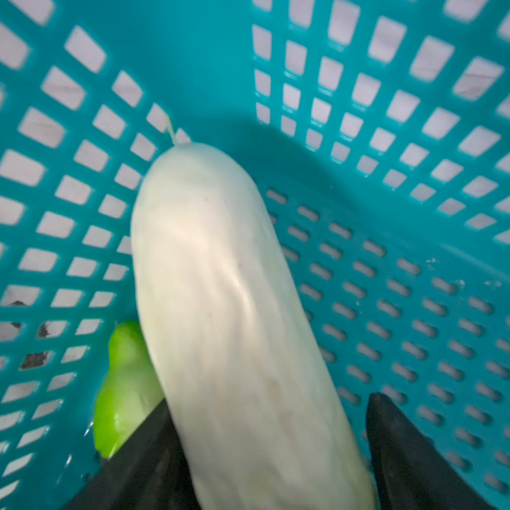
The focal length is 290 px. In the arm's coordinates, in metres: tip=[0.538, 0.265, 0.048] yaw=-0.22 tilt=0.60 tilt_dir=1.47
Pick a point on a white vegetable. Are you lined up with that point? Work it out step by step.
White vegetable: at (255, 404)
Where the gripper would land if lowered straight down: (268, 410)
Error right in the image ≈ -0.001 m
Error up in the image ≈ 0.012 m
Image right, in the arm's axes = (cos(yaw), sin(yaw)) = (cos(-0.22), sin(-0.22)) = (0.976, -0.218)
Image up, in the arm's axes = (-sin(yaw), cos(yaw)) = (0.218, 0.976)
Move = error right · image right + error up · image up = -0.001 · (0.976, -0.218) + 0.012 · (0.218, 0.976) = (0.002, 0.012) m
Goal = tip + move = (0.538, 0.265) + (0.002, 0.012) = (0.540, 0.277) m
Distance to move = √(0.002² + 0.012²) = 0.012 m
Lined up (within 0.02 m)? 0.012 < 0.02, so yes
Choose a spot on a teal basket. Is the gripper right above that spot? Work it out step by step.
Teal basket: at (456, 142)
Where the gripper would land if lowered straight down: (268, 410)
Error right in the image ≈ 0.051 m
Error up in the image ≈ 0.073 m
Image right, in the arm's axes = (cos(yaw), sin(yaw)) = (cos(-0.22), sin(-0.22)) = (0.976, -0.218)
Image up, in the arm's axes = (-sin(yaw), cos(yaw)) = (0.218, 0.976)
Move = error right · image right + error up · image up = 0.051 · (0.976, -0.218) + 0.073 · (0.218, 0.976) = (0.066, 0.060) m
Goal = tip + move = (0.538, 0.265) + (0.066, 0.060) = (0.604, 0.325) m
Distance to move = √(0.066² + 0.060²) = 0.089 m
Lined up (within 0.02 m)? 0.089 ≥ 0.02, so no
